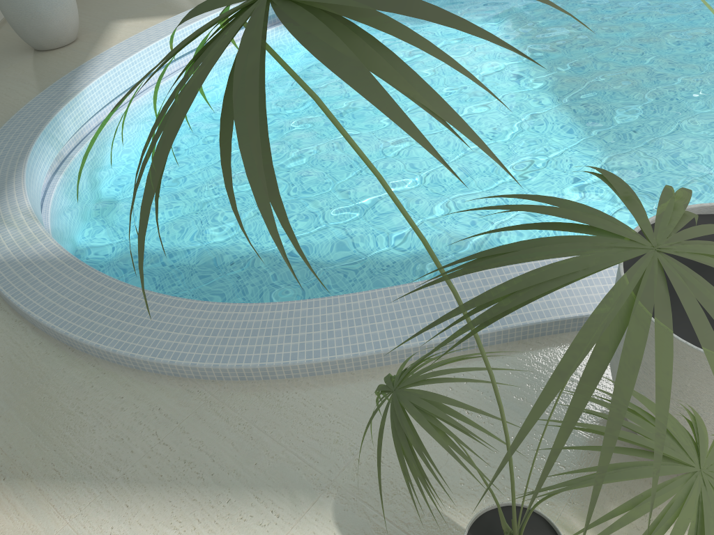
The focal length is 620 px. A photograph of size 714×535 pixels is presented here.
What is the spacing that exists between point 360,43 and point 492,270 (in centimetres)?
213

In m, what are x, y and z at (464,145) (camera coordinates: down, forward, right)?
(-0.79, 4.01, 0.70)

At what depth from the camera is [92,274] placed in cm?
289

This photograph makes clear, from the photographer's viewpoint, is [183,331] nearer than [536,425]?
No

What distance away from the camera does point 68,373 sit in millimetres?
2533

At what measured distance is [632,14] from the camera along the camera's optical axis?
532 centimetres

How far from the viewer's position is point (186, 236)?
11.8ft

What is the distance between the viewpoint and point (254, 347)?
7.90 feet

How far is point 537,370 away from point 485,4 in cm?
471

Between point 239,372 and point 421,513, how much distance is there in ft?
2.84

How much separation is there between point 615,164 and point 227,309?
2.45 metres

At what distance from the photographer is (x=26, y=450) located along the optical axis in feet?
7.42

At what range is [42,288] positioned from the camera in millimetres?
2851

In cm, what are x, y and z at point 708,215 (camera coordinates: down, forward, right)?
(-16, 186, 106)

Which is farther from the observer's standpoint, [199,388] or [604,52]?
[604,52]

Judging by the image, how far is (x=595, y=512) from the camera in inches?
72.5

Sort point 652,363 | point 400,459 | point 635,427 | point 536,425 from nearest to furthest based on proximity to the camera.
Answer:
1. point 635,427
2. point 400,459
3. point 652,363
4. point 536,425

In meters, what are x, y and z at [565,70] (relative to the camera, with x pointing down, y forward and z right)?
(-1.49, 4.67, 1.58)

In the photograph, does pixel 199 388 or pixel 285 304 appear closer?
pixel 199 388

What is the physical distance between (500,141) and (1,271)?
296 cm

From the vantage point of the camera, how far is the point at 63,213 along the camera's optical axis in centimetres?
397

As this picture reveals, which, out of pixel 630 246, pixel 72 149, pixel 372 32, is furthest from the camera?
pixel 372 32

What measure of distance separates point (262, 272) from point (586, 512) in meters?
1.99
